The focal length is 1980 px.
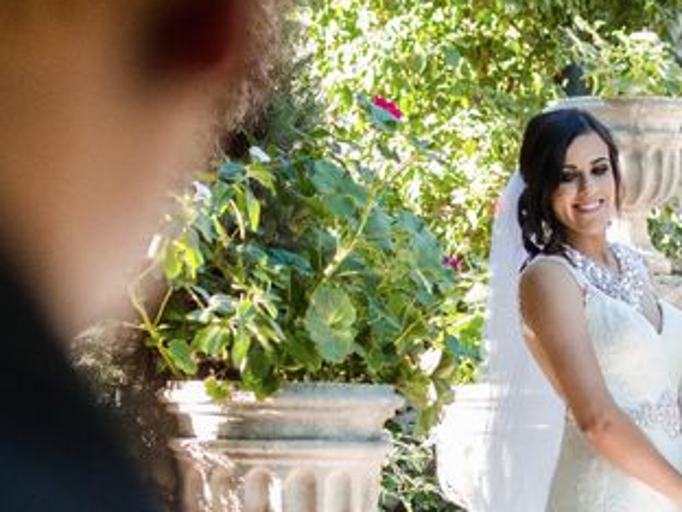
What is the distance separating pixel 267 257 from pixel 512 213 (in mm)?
846

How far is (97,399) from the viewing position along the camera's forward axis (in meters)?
0.31

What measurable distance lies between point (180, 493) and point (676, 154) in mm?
2391

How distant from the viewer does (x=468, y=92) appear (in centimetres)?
631

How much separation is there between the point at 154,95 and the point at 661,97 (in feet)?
17.5

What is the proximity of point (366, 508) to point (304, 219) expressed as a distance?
555 mm

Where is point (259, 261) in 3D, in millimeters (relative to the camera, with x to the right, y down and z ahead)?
(-144, 10, 3483)

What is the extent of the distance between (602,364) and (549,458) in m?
0.39

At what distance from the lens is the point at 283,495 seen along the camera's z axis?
358 centimetres

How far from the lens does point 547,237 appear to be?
3.99m

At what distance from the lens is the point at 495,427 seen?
427 cm

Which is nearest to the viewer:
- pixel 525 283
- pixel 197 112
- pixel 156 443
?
pixel 197 112

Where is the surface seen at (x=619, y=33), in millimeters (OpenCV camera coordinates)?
(799, -636, 5727)

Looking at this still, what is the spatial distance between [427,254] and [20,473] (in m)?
3.39

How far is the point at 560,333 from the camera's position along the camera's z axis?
377 cm

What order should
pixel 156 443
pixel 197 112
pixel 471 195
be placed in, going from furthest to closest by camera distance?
pixel 471 195 > pixel 156 443 > pixel 197 112

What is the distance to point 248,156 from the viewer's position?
3.26 m

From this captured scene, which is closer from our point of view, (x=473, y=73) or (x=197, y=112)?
(x=197, y=112)

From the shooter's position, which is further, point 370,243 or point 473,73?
point 473,73

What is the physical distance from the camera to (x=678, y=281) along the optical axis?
5.58m

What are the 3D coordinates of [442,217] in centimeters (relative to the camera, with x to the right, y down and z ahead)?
(32, -12, 617)

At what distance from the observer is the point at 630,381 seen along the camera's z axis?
3878 mm
